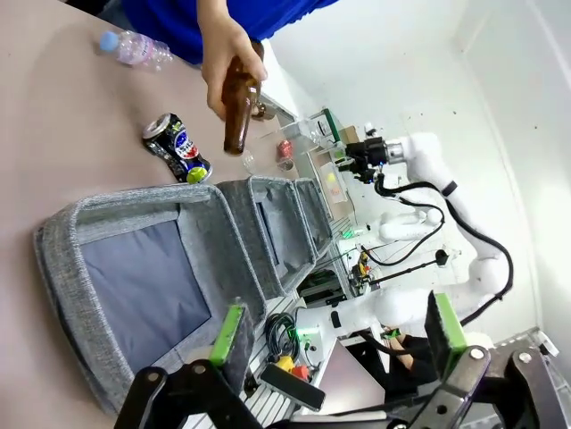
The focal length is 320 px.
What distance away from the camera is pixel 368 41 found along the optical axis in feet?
9.904

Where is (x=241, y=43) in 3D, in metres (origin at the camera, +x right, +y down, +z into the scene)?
(-0.060, -0.239, 0.395)

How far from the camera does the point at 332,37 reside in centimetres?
285.0

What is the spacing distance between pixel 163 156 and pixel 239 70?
191 millimetres

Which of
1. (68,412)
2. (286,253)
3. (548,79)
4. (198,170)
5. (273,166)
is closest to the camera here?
(68,412)

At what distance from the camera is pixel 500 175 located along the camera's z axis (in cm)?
318.6

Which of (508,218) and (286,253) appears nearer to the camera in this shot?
(286,253)

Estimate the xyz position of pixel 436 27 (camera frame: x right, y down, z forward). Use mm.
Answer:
(1657, -2104, 2846)

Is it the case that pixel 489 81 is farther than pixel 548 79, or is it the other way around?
pixel 489 81

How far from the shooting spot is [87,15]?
39.5cm

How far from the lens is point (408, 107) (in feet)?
11.598

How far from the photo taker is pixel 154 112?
1.720 feet

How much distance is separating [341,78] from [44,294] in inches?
157.71

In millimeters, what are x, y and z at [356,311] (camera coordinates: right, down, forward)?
(231, 299, 1012)

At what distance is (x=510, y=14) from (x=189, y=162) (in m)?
3.206

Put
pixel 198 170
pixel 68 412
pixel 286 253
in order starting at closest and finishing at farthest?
pixel 68 412
pixel 198 170
pixel 286 253

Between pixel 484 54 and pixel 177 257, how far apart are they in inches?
147.69

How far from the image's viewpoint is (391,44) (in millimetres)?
3119

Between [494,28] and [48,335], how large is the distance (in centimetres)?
372.2

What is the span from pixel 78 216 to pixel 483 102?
409.4 cm

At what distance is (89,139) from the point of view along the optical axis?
14.49 inches

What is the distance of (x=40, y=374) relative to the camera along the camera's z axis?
214mm

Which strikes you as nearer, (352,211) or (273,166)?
(273,166)
